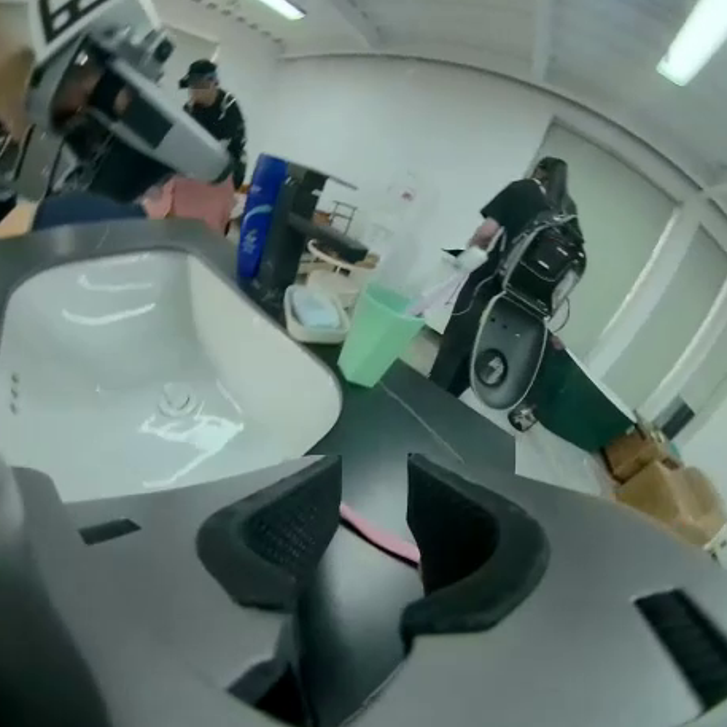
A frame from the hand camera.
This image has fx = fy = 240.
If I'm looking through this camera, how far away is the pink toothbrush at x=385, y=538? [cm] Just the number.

12.6

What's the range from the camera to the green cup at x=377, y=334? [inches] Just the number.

8.4

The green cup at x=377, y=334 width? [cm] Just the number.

5.7

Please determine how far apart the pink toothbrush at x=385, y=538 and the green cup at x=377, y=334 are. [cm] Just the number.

15.6

